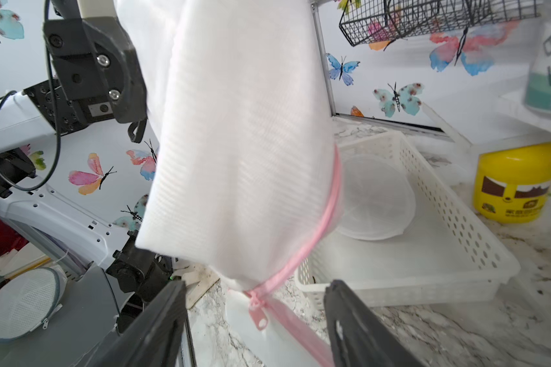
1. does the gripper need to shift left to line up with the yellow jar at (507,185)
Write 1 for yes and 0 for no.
0
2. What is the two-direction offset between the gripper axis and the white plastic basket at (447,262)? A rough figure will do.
right by 30 centimeters; down by 18 centimeters
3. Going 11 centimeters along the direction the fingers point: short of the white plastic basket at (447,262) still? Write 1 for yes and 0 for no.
1
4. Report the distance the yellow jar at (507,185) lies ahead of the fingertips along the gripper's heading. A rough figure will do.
around 20 centimeters
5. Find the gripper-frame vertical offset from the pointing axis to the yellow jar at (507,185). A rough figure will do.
down by 7 centimeters
